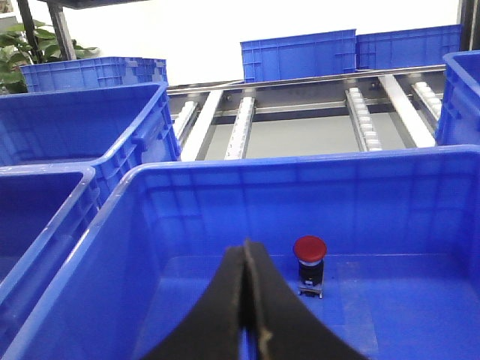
In image coordinates, the red button at (309,247) lies on the following side of the gripper: right.
The side of the image the blue crate at (395,214) must move toward to reach the red button at (309,247) is the left.
